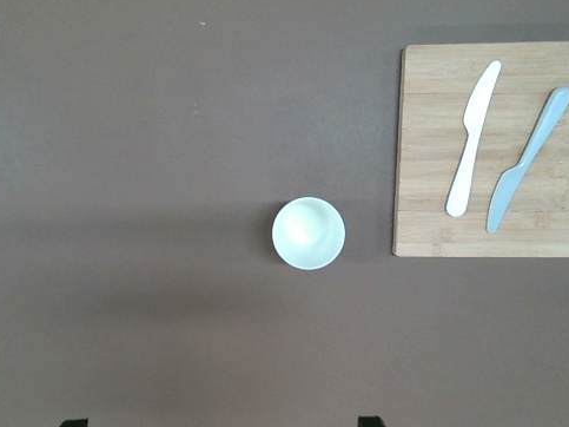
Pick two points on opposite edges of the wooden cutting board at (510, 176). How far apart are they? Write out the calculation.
Real size ≈ 24.0 cm
Edge pixels: (510, 44), (510, 256)
Apparent size = 256 - 44 = 212 px
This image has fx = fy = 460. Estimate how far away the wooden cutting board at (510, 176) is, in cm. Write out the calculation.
Depth = focal length * real size / apparent size = 460 * 24.0 / 212 = 52.1 cm
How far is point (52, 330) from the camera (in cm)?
60.4
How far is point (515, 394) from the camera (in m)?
0.586
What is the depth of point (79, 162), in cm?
56.0
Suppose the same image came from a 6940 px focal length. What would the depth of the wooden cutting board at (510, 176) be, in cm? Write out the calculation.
Depth = focal length * real size / apparent size = 6940 * 24.0 / 212 = 785.7 cm
